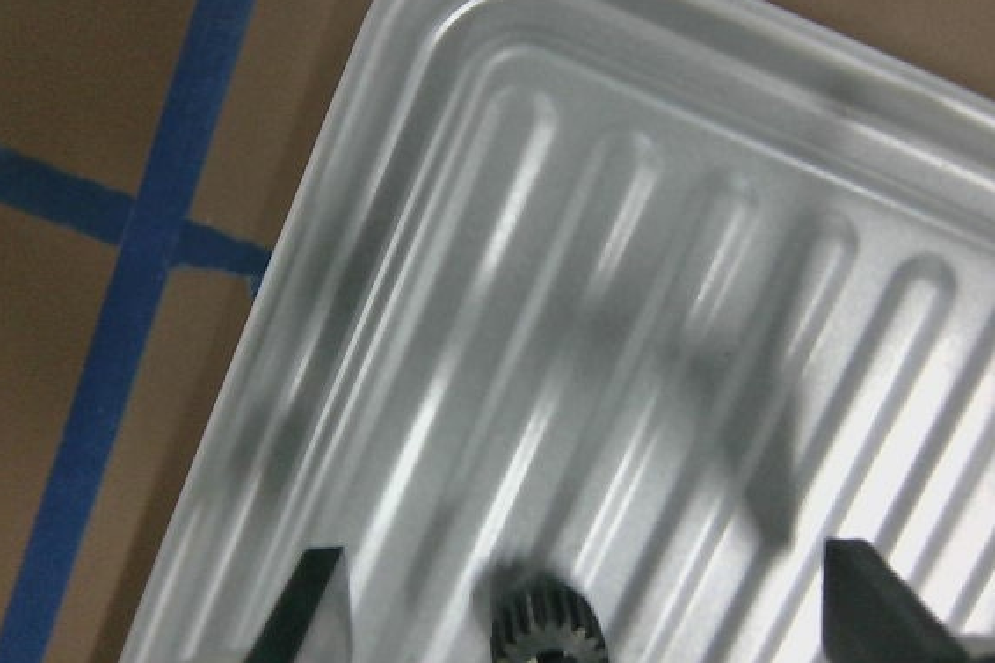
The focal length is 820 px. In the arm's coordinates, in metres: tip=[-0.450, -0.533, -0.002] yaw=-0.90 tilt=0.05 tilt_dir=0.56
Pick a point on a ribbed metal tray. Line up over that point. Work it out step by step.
Ribbed metal tray: pixel (658, 254)
Where the gripper would land: (580, 565)
Offset right in the image ≈ 0.015 m
Offset up in the image ≈ 0.061 m
Image right, in the arm's axes = (cos(yaw), sin(yaw)) = (cos(-0.90), sin(-0.90)) = (0.622, -0.783)
Image up, in the arm's axes = (-sin(yaw), cos(yaw)) = (0.783, 0.622)
Move = offset right · image right + offset up · image up = 0.015 · (0.622, -0.783) + 0.061 · (0.783, 0.622) = (0.057, 0.026) m
Target = tip + move = (-0.450, -0.533) + (0.057, 0.026) = (-0.393, -0.507) m
Length of the move = √(0.057² + 0.026²) = 0.063 m
Lined up already (within 0.02 m)? 0.063 ≥ 0.02, so no
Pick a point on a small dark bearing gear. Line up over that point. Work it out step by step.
Small dark bearing gear: pixel (542, 651)
Where the gripper would land: (580, 565)
Offset right in the image ≈ -0.008 m
Offset up in the image ≈ -0.012 m
Image right, in the arm's axes = (cos(yaw), sin(yaw)) = (cos(-0.90), sin(-0.90)) = (0.622, -0.783)
Image up, in the arm's axes = (-sin(yaw), cos(yaw)) = (0.783, 0.622)
Move = offset right · image right + offset up · image up = -0.008 · (0.622, -0.783) + (-0.012) · (0.783, 0.622) = (-0.014, -0.001) m
Target = tip + move = (-0.450, -0.533) + (-0.014, -0.001) = (-0.464, -0.534) m
Length of the move = √((-0.014)² + (-0.001)²) = 0.014 m
Lined up already (within 0.02 m)? 0.014 < 0.02, so yes
